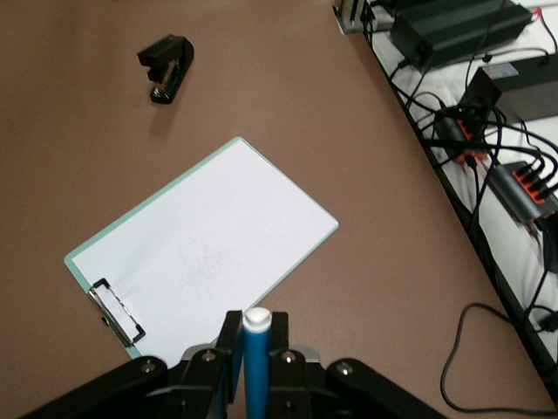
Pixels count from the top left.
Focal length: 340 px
From the viewpoint of this photo, the blue marker near (256, 366) is 6 in away.
